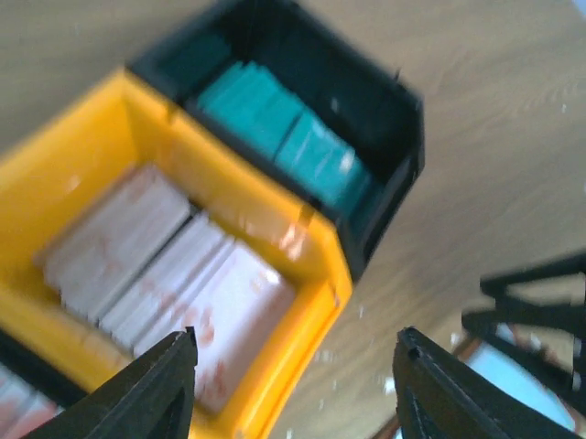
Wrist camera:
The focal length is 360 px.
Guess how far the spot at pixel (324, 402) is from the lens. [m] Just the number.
0.236
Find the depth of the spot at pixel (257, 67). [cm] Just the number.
29.4
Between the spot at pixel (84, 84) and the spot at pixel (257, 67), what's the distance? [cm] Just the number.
13.0
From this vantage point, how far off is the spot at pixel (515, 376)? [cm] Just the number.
27.3
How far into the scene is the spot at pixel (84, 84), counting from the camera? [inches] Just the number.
10.0
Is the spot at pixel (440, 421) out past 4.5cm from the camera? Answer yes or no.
Yes.
